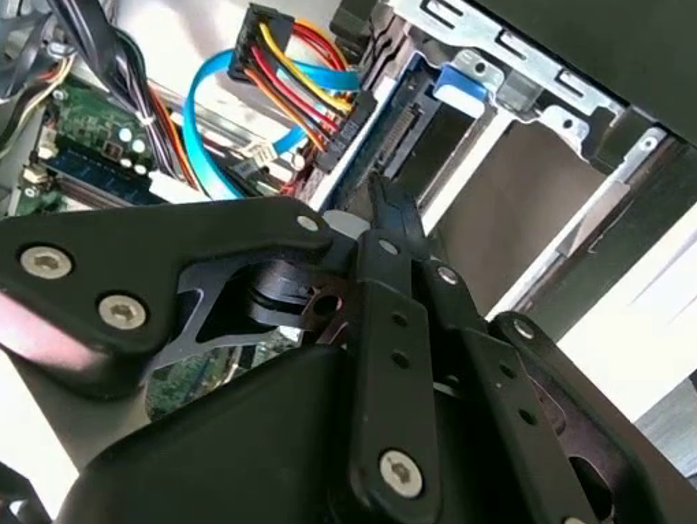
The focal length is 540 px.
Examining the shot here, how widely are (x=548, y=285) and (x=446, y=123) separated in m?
0.068

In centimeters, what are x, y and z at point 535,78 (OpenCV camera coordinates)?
(5.6, -5.5, 16.0)

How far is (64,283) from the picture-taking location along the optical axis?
0.070 m

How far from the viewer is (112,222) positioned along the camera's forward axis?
0.085 meters

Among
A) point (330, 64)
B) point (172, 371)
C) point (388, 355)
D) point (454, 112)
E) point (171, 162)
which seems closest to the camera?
point (388, 355)

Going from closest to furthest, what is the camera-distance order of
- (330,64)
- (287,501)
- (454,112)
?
(287,501) < (454,112) < (330,64)

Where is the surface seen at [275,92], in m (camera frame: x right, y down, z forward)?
(-0.023, -0.053, 0.167)

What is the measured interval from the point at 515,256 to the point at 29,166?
0.288 metres

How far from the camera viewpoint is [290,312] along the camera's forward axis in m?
0.120

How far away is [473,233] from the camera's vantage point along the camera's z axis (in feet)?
0.999

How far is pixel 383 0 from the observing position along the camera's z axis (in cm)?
15.0

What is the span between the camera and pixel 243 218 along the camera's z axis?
4.16 inches

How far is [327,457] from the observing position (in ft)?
0.232

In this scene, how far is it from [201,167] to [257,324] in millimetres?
63

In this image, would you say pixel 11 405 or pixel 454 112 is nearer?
pixel 11 405

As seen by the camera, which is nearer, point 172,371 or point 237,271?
point 237,271

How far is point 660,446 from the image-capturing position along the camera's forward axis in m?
1.711

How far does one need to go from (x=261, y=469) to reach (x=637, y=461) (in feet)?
0.221

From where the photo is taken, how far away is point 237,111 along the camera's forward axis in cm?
33.5

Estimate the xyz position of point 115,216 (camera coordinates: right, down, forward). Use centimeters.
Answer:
(-3.8, -0.7, 8.7)

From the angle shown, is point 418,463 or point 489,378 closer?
point 418,463

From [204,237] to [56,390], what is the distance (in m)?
0.035

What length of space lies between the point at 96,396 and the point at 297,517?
30 mm
